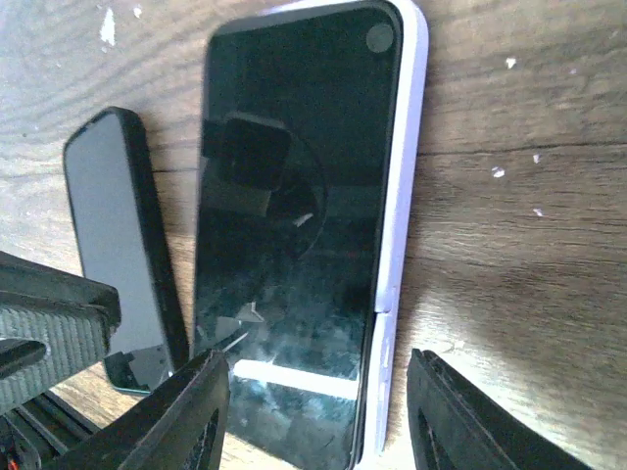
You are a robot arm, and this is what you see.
> Find the depth of the lilac phone case seen at x=411, y=147. Report lengths in cm. A rough figure will do. Digits only.
10
> From the camera, how far is the spot at pixel x=519, y=156? Report lengths in cm. A rough figure will do. Digits only.
10
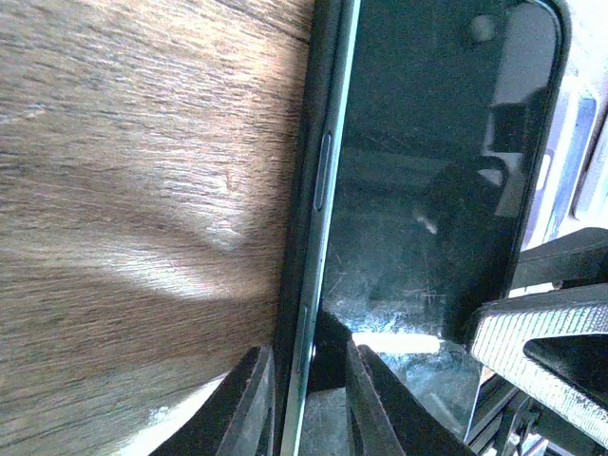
> Find the depth of the phone seen at x=427, y=209. Report lengths in cm. A rough figure will do. Digits only.
11
> From the camera, how far is the spot at pixel x=559, y=395? Report lengths in cm. A rough figure will do. Digits only.
11
